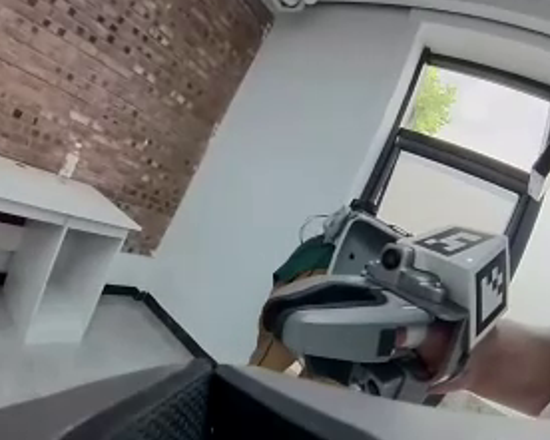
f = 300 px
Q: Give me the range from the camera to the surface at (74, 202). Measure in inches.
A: about 45.6 inches
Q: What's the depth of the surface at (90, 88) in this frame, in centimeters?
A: about 133.9 centimeters
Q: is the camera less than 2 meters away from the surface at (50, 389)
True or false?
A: true
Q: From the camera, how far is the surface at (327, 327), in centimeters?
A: about 17.4 centimeters
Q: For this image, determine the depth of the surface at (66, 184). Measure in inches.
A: about 52.6 inches
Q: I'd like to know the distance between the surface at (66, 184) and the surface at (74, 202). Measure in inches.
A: about 11.2 inches
